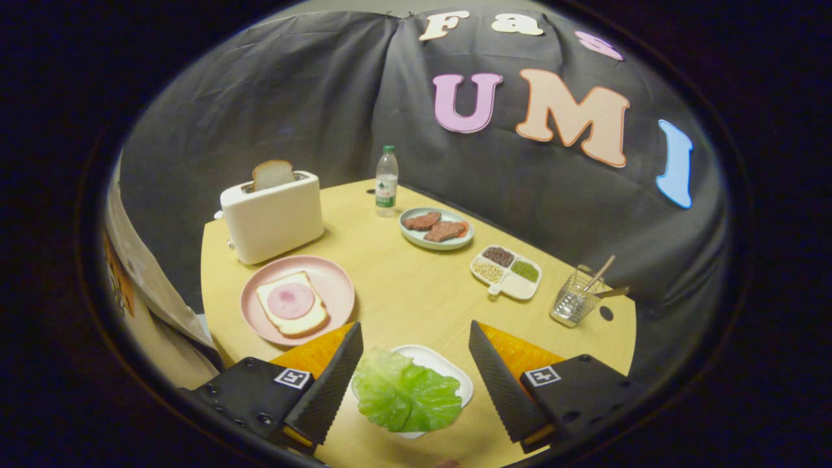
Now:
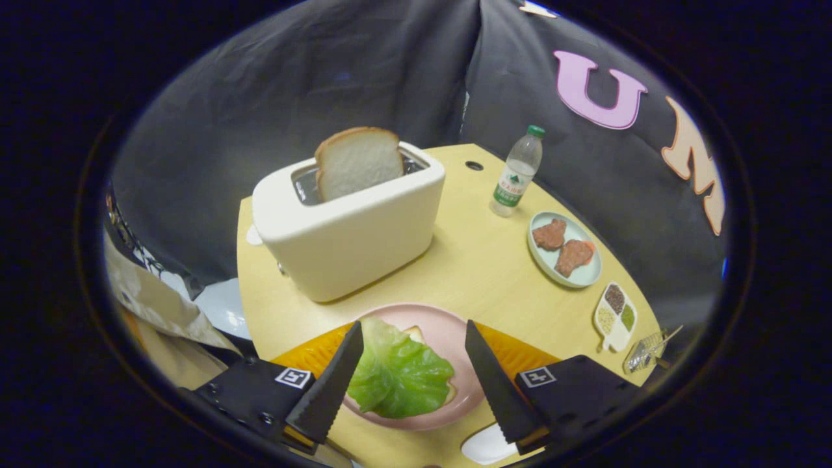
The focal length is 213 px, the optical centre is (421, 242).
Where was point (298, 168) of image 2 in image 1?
[244, 185]
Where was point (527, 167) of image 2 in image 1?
[391, 176]
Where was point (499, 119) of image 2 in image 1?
[395, 154]
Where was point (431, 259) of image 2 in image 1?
[325, 242]
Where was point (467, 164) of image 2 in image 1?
[367, 191]
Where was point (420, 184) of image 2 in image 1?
[303, 183]
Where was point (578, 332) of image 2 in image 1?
[456, 282]
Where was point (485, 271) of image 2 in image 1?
[364, 246]
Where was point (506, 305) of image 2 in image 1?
[378, 265]
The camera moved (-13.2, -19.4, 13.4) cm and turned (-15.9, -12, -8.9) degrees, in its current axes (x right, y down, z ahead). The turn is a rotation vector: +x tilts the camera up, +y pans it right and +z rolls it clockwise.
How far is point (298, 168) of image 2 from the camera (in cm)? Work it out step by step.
Same point in image 1: (244, 185)
Lens distortion: too large to triangulate
Depth ~ 21.5 cm
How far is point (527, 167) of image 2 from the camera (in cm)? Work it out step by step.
Same point in image 1: (391, 176)
Lens distortion: too large to triangulate
Depth ~ 32.9 cm
